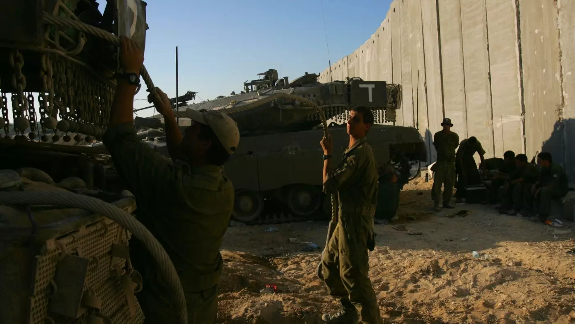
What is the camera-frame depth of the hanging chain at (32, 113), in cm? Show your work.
Opposite edges: (31, 93), (32, 140)
Real size across the line of sight ~ 23.1 cm
Size in the image = sqrt((32 - 31)**2 + (140 - 93)**2) = 47 px
Focal length ~ 470 px
Depth = focal length * real size / size in the image = 470 * 23.1 / 47 = 231.0 cm
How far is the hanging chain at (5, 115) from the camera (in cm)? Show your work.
Opposite edges: (2, 94), (8, 137)
Real size across the line of sight ~ 20.9 cm
Size in the image = sqrt((8 - 2)**2 + (137 - 94)**2) = 43 px
Depth = focal length * real size / size in the image = 470 * 20.9 / 43 = 228.4 cm
